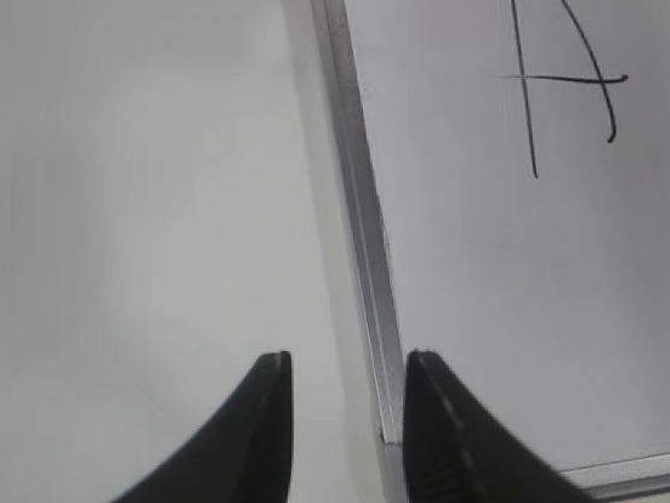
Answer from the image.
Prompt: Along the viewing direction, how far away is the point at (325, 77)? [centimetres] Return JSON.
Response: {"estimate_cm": 31.9}

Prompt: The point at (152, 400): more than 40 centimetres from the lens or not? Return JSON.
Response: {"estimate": false}

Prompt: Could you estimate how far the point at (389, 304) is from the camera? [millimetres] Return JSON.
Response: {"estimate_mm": 313}

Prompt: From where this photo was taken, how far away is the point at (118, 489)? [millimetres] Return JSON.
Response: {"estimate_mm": 310}

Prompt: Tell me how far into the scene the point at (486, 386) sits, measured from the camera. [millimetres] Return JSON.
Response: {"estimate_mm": 313}

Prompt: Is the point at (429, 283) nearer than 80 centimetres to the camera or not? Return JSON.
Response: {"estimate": true}

